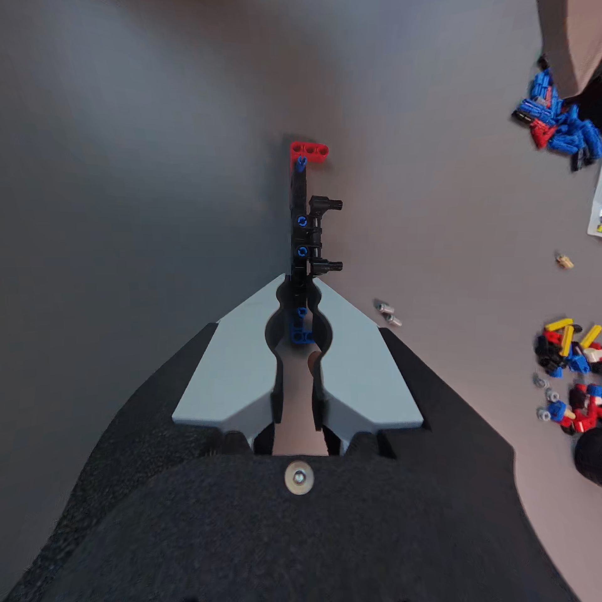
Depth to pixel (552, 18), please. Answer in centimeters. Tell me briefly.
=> It's roughly 6.7 cm from the lens.
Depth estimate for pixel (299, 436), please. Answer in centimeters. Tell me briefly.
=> Roughly 16.0 cm from the viewpoint.
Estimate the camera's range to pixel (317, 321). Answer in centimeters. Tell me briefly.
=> Roughly 10.5 cm from the viewpoint.
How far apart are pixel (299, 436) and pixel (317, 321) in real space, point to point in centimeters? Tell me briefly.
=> ~9.5 cm
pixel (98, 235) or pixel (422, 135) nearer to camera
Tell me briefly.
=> The nearer one is pixel (98, 235).
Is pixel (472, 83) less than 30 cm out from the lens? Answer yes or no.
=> Yes.
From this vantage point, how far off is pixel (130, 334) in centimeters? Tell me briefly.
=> I'd say 14.0 cm.
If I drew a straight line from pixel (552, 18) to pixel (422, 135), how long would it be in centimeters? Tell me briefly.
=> They're about 11.5 cm apart.
